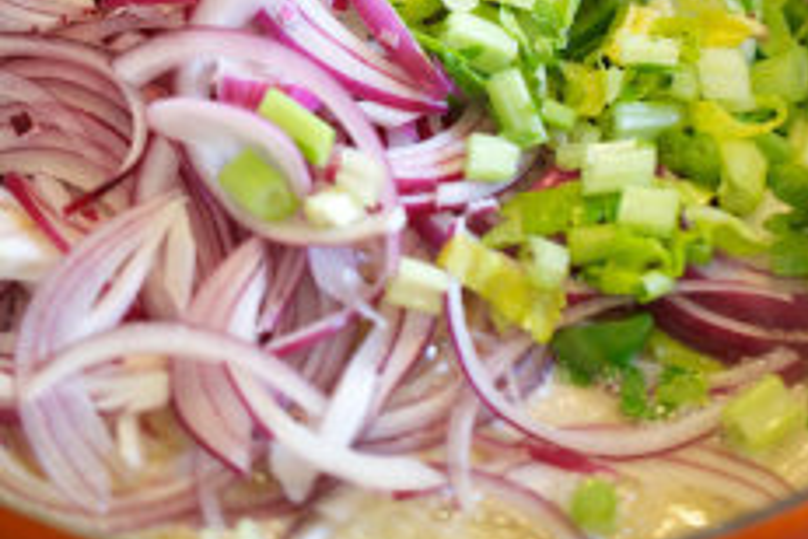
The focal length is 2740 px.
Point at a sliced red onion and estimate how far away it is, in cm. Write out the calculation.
Position in the image: (571, 435)
Edges: (456, 355), (694, 442)
Apparent size = sqrt((694 - 456)^2 + (442 - 355)^2) = 253 px
True size: about 5.2 cm
Distance from the camera = focal length * true size / apparent size = 2740 * 5.2 / 253 = 56.3 cm
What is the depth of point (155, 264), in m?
0.552
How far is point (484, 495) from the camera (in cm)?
54.7
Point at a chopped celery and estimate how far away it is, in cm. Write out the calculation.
Position in the image: (603, 344)
Edges: (557, 355), (652, 327)
Apparent size = sqrt((652 - 557)^2 + (355 - 327)^2) = 99 px
True size: about 2.0 cm
Distance from the camera = focal length * true size / apparent size = 2740 * 2.0 / 99 = 55.4 cm
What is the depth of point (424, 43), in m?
0.580
